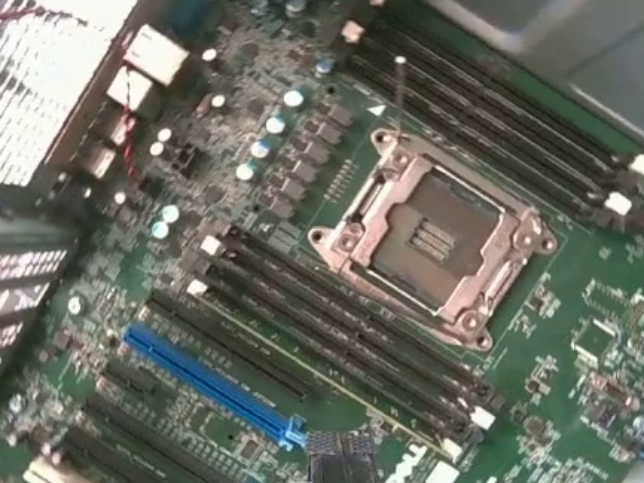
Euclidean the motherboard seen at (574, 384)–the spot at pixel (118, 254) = 0.23 m
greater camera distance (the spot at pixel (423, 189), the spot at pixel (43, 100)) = the spot at pixel (423, 189)
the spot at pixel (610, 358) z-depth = 0.29 m
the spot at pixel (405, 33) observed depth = 0.28 m
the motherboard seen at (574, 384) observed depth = 0.29 m
